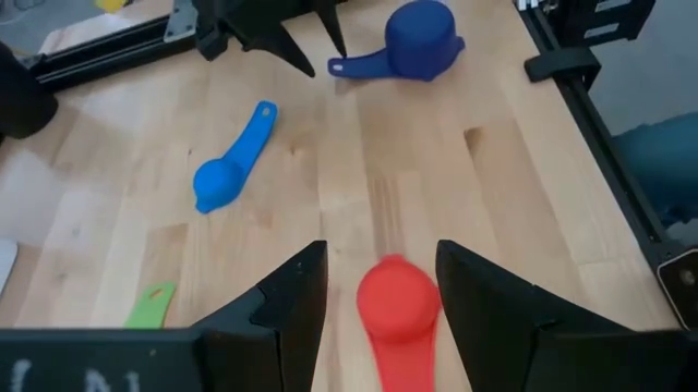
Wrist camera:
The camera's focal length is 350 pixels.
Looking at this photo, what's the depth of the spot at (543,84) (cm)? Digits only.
32.4
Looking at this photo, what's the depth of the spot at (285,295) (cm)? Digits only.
6.9
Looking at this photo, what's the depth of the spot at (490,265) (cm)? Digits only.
8.5
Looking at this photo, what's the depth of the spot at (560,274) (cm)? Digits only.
24.5
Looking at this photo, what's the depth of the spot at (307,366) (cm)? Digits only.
7.9
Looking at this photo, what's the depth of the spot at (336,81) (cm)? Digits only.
39.7
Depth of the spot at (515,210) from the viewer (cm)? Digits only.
27.5
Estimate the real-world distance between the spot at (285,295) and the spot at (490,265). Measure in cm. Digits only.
4.9
